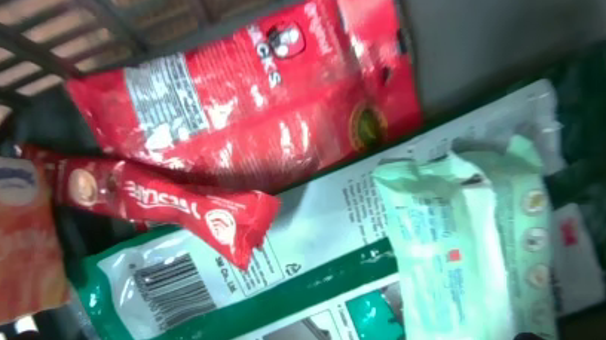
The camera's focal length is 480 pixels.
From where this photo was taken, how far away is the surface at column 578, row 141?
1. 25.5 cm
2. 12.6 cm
1. 25.5 cm
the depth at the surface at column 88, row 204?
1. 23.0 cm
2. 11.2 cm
1. 23.0 cm
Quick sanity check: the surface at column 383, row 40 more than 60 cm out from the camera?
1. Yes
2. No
2. No
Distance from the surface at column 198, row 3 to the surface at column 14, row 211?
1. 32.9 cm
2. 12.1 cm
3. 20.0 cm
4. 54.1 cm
2. 12.1 cm
